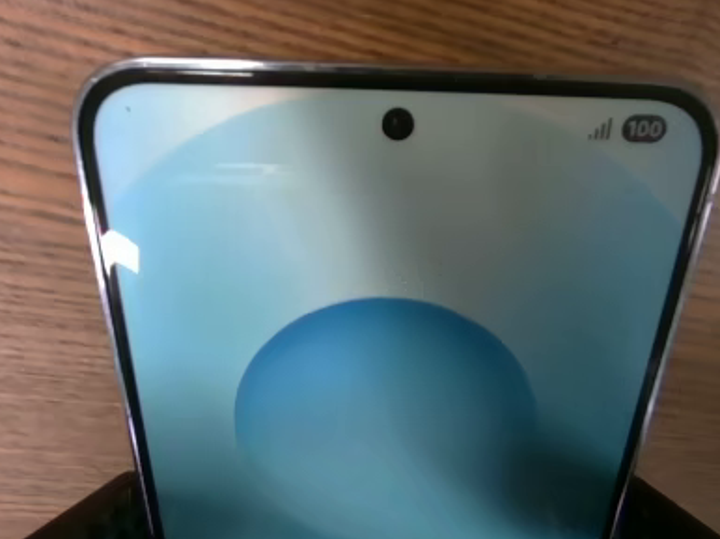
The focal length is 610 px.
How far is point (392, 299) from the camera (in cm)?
7.4
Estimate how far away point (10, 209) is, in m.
0.112
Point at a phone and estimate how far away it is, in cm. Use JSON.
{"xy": [396, 241], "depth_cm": 7.0}
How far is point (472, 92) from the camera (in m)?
0.064
